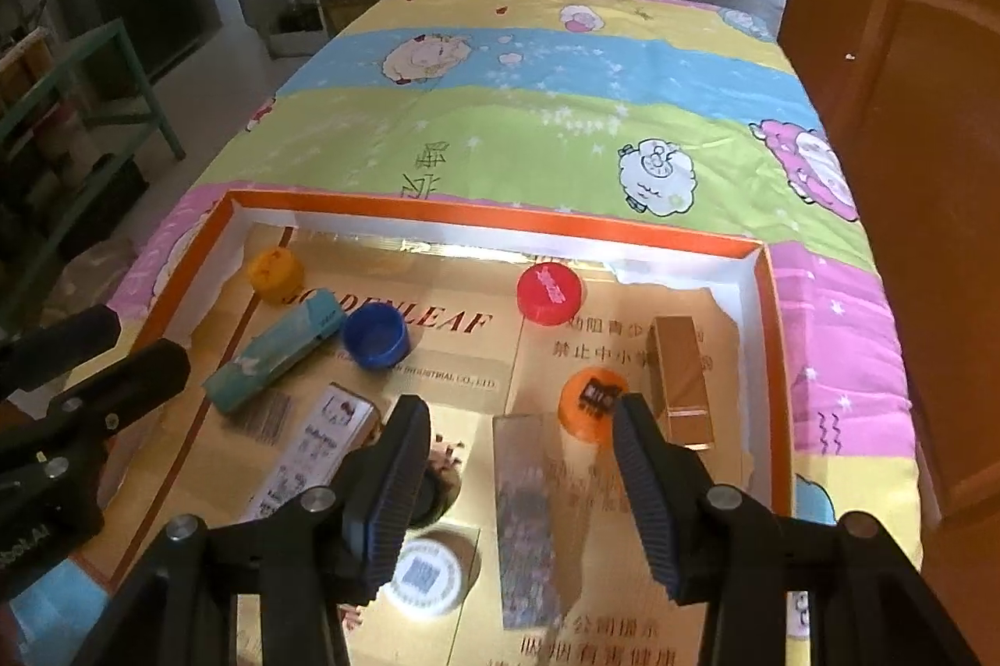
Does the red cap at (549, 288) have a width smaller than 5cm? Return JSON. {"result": true}
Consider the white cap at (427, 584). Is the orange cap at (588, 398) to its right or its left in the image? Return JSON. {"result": "right"}
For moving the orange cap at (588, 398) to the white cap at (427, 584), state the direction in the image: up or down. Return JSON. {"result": "down"}
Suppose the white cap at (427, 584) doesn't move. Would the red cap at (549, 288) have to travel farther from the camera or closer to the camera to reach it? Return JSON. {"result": "closer"}
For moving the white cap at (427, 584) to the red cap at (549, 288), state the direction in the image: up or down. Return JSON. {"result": "up"}
